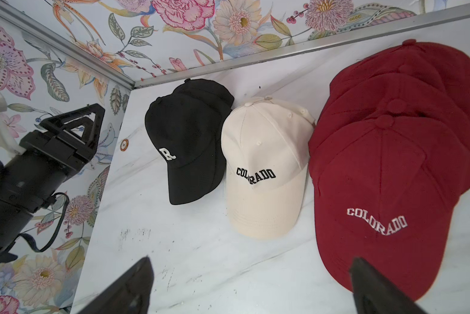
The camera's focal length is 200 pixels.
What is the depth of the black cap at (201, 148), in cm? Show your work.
Real size: about 23.4 cm
Edges: (180, 85), (214, 188)
Size in the image = sqrt((214 - 180)^2 + (188 - 85)^2) = 108 px
Distance = focal length * real size / size in the image = 200 * 23.4 / 108 = 43.3 cm
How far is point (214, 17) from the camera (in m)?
0.46
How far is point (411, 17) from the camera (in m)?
0.37
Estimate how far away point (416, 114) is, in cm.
21.3
